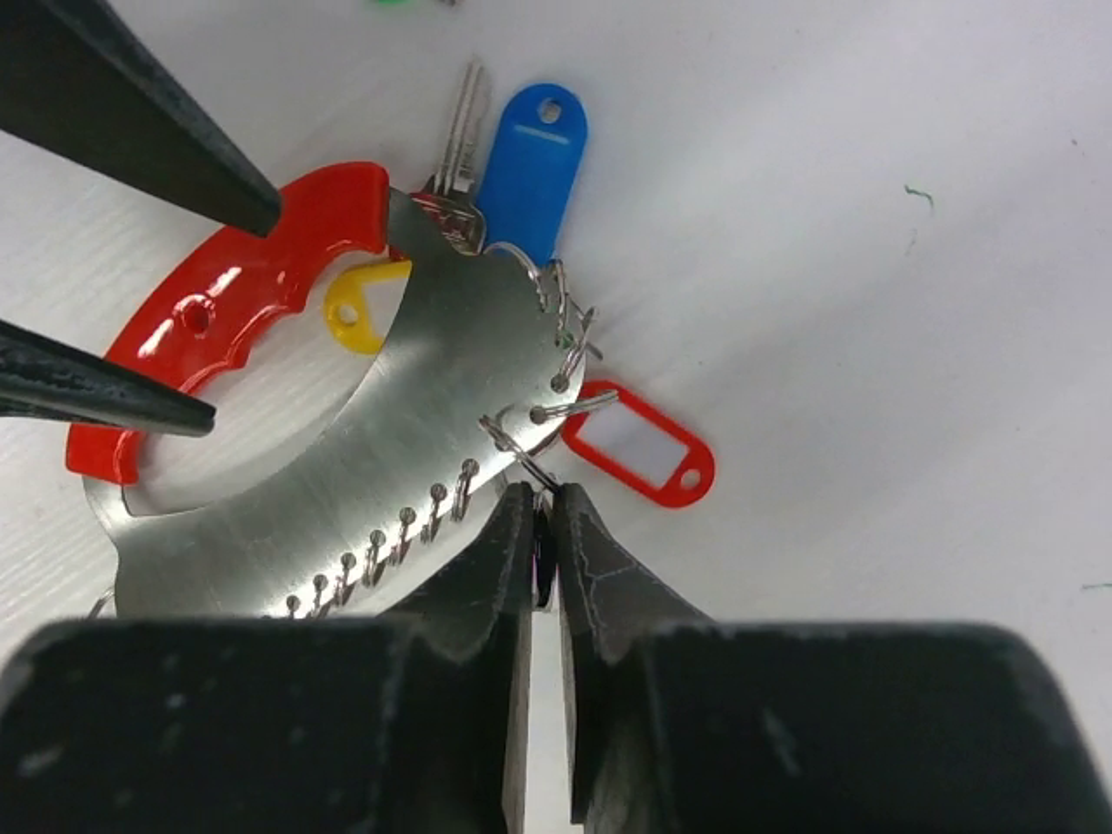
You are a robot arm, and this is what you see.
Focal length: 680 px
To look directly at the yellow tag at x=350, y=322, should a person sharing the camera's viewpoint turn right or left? Left
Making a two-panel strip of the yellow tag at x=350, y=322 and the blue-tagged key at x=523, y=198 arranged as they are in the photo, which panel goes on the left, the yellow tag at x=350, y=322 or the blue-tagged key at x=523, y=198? The yellow tag
